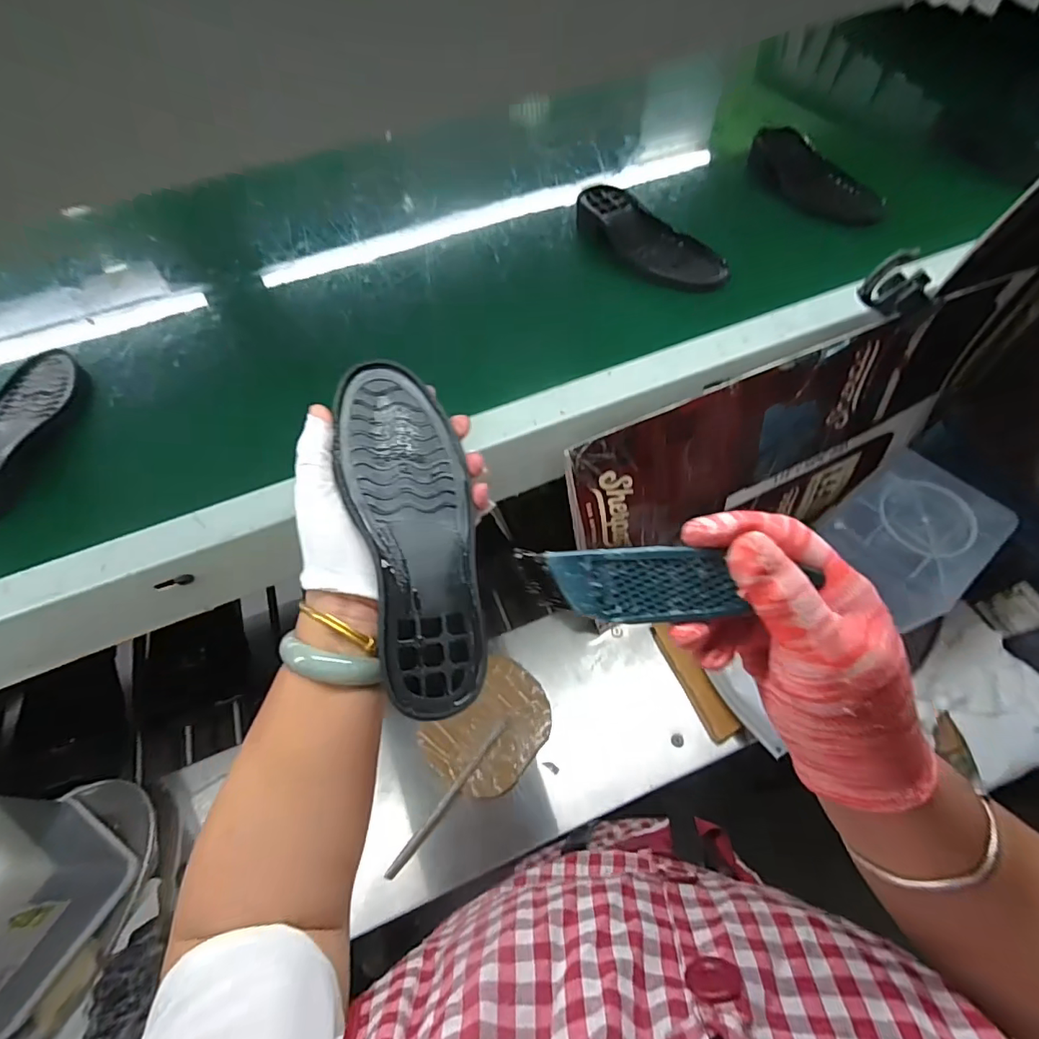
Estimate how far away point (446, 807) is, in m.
0.575
